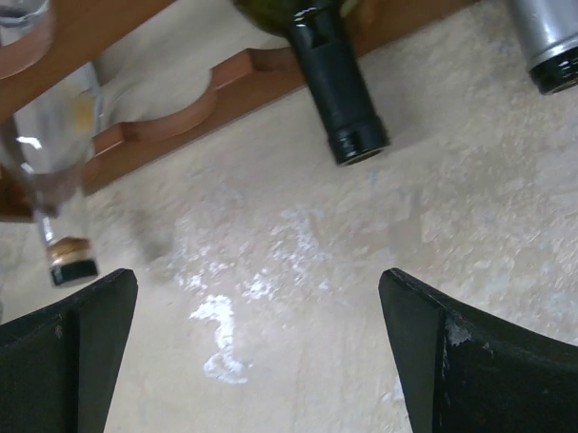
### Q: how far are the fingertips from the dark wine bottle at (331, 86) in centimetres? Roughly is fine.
11 centimeters.

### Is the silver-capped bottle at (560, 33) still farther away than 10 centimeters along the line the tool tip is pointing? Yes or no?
No.

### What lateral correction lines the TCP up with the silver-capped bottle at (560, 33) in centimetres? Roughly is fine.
12 centimeters right.

